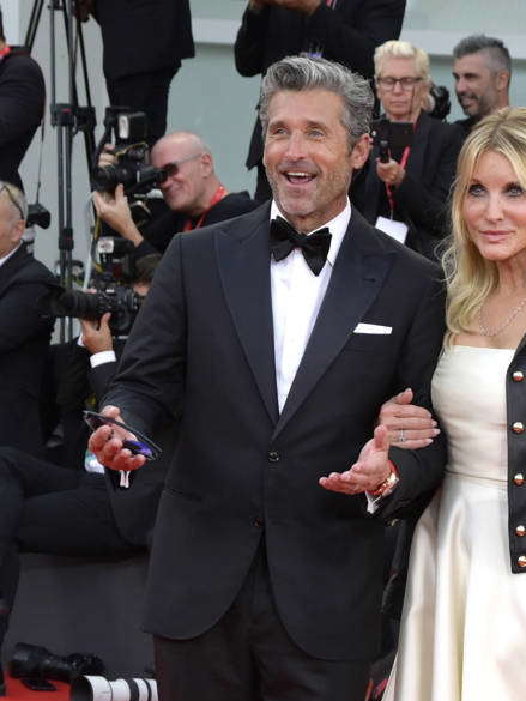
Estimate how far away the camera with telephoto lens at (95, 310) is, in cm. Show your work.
Opposite edges: (55, 291), (135, 316)
Physical size ~ 30.0 cm
Size in pixels = sqrt((135 - 55)**2 + (316 - 291)**2) = 84 px
Focal length ~ 3350 px
Distance from the camera = focal length * physical size / size in pixels = 3350 * 30.0 / 84 = 1196.4 cm
